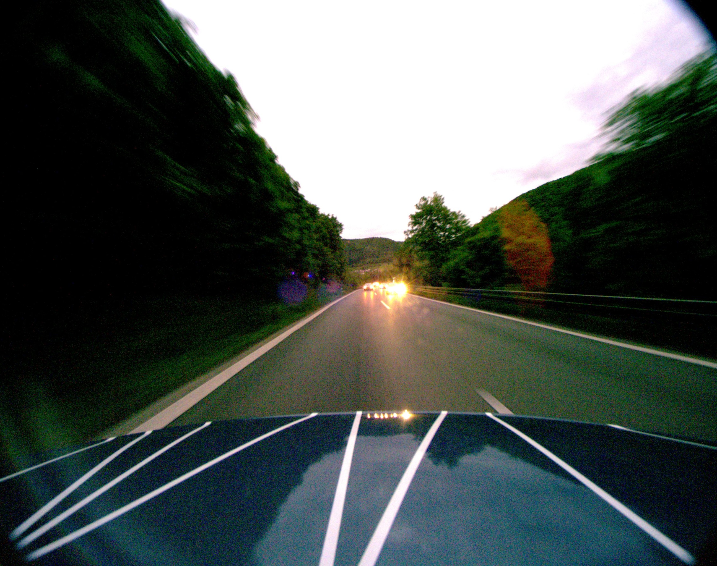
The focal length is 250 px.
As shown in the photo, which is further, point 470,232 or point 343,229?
point 343,229

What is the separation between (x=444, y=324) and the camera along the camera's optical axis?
9.73m

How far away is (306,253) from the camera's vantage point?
108ft

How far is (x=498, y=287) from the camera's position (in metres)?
21.4

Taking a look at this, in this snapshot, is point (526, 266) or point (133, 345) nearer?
point (133, 345)

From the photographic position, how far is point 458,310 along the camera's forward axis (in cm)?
1362

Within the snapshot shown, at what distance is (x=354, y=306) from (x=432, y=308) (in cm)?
547

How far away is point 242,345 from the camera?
669 centimetres

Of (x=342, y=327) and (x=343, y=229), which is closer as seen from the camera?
(x=342, y=327)

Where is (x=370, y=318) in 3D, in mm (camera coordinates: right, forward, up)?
(510, 11839, -1529)

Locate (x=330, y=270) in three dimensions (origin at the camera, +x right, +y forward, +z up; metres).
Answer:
(-6.12, 53.49, 3.14)

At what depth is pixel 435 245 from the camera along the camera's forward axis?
37828 millimetres

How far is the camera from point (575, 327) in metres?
7.71

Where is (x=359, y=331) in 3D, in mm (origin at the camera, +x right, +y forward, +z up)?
(-2, 8664, -1562)

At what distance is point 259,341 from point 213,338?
3.93ft

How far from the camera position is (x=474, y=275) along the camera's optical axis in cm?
2386

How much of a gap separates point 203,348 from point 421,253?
1612 inches

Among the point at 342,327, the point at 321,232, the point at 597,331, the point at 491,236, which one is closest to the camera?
the point at 597,331

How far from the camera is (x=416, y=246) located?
41.0 m

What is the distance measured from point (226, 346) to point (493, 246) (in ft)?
73.0

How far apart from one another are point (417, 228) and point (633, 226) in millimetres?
28025

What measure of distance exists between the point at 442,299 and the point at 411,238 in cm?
2208

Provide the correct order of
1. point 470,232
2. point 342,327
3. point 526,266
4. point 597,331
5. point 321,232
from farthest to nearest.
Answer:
point 321,232
point 470,232
point 526,266
point 342,327
point 597,331
